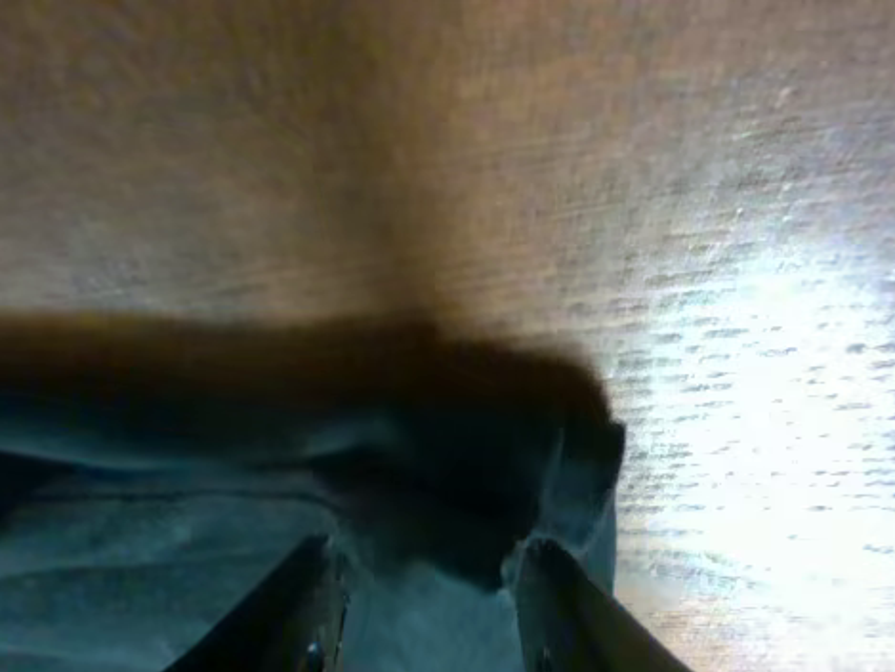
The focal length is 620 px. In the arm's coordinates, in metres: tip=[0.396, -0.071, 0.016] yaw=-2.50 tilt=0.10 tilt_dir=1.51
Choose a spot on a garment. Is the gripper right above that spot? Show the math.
Garment: at (60, 525)
Spot straight below the gripper: (435, 495)
Error right in the picture ≈ -0.073 m
Error up in the picture ≈ -0.013 m
Picture right, in the arm's axes = (cos(yaw), sin(yaw)) = (cos(-2.50), sin(-2.50)) = (-0.801, -0.598)
Picture up, in the arm's axes = (-sin(yaw), cos(yaw)) = (0.598, -0.801)
Move = error right × picture right + error up × picture up = -0.073 × (-0.801, -0.598) + (-0.013) × (0.598, -0.801) = (0.051, 0.054) m
Goal = tip + move = (0.396, -0.071) + (0.051, 0.054) = (0.447, -0.017) m
Length of the move = √(0.051² + 0.054²) = 0.074 m
Lined up (within 0.02 m)? 0.074 ≥ 0.02, so no
